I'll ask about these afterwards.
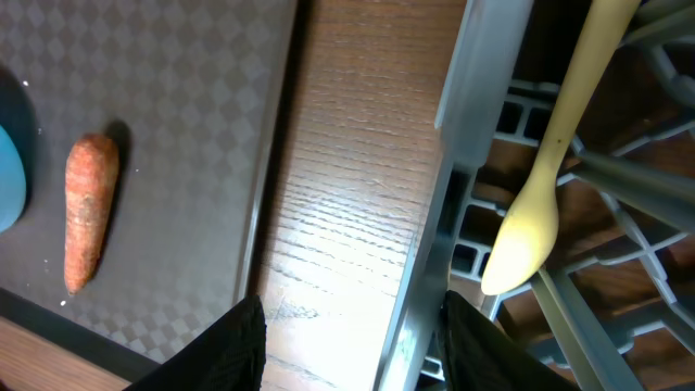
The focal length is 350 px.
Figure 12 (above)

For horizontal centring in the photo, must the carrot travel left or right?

right

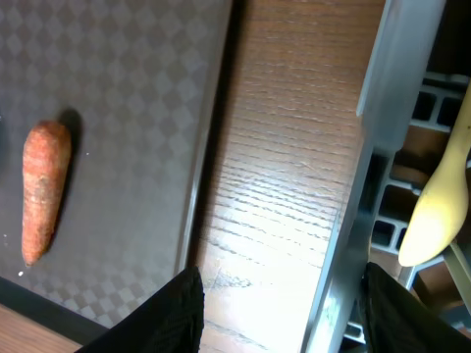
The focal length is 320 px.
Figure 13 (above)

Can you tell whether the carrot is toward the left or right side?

left

